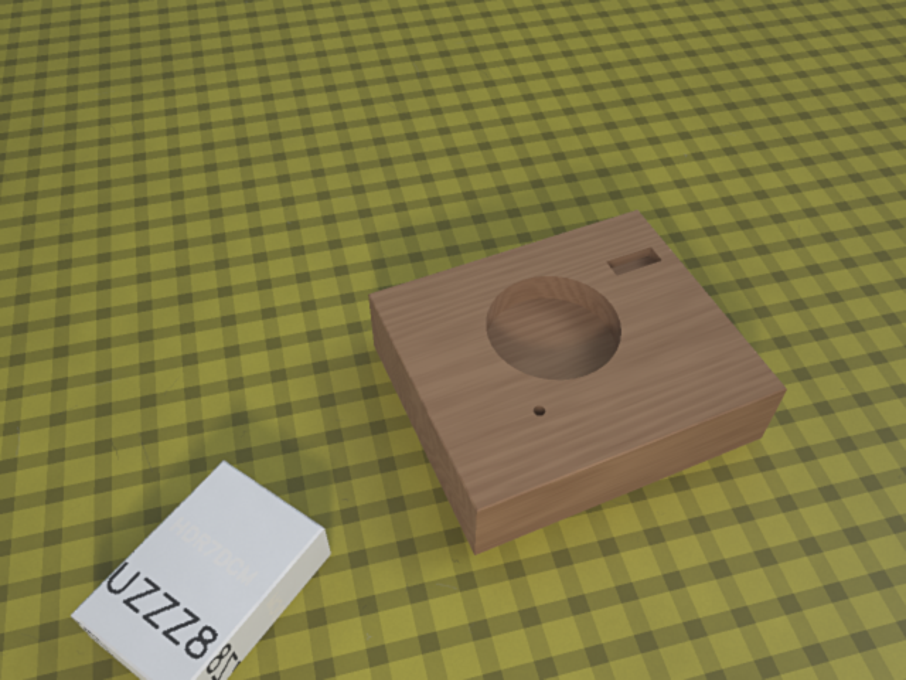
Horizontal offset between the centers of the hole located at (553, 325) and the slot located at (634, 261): 1.8 in
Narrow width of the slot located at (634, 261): 0.3 in
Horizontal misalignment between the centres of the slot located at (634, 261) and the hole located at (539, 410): 3.1 in
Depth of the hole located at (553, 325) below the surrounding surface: 0.5 in
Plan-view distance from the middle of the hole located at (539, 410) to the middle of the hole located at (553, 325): 1.5 in
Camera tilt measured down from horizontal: 51 deg
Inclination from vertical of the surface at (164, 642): 90 deg
